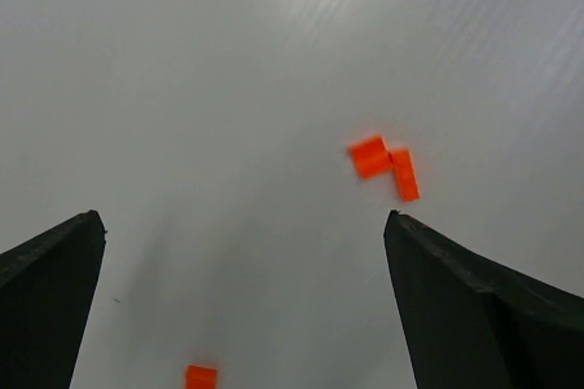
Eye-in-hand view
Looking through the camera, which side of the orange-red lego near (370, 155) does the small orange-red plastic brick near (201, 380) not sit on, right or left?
right
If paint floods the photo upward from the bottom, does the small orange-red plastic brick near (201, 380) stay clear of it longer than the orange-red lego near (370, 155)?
no
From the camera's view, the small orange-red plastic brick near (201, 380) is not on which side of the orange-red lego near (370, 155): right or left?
right
